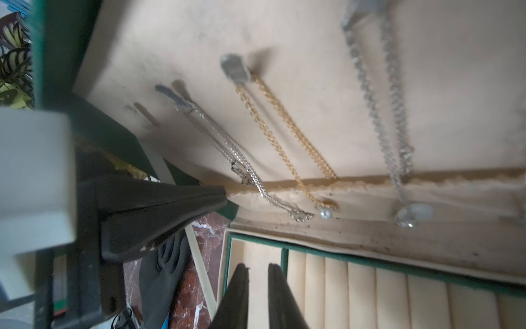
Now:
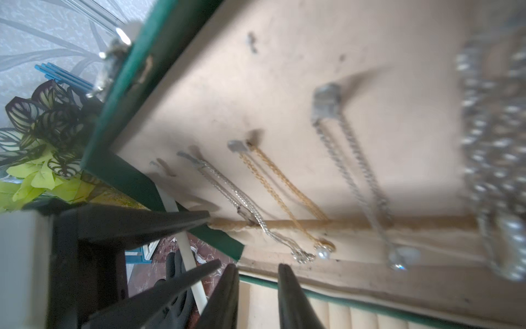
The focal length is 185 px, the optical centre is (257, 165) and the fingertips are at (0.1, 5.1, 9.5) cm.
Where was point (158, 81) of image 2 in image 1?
out of view
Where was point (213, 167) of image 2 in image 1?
[203, 111]
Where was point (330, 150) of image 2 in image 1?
[360, 75]
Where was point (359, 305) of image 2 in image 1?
[358, 260]
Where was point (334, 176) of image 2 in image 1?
[355, 117]
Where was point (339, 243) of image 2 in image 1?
[344, 202]
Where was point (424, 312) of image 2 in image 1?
[427, 265]
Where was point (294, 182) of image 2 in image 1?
[302, 126]
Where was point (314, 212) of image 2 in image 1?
[321, 167]
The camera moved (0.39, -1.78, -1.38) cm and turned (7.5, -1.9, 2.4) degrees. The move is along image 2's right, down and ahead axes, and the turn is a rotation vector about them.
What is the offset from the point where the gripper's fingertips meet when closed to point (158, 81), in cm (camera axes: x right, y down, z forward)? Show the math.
Match in image 1: out of view, so can't triangulate
Depth ≈ 7.6 cm
Right of the camera ≈ -4.1 cm
Down from the camera ≈ -3.2 cm
Offset = (right, down, depth) − fingertips = (-4.1, -3.2, 7.6) − (0.1, 5.1, 9.5) = (-4.2, -8.3, -1.9) cm
Between the fingers? no
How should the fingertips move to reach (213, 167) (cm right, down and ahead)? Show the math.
Match in image 1: (203, 111)
Lens distortion: small, but non-square pixels can throw off triangulation
Depth ≈ 11.5 cm
Right of the camera = (x − centre x) × depth / focal length = (213 − 257) × 11.5 / 185 = -2.7 cm
Down from the camera = (y − centre y) × depth / focal length = (167 − 165) × 11.5 / 185 = 0.1 cm
Offset = (right, down, depth) − fingertips = (-2.7, 0.1, 11.5) − (0.1, 5.1, 9.5) = (-2.8, -5.0, 2.0) cm
Between the fingers? no
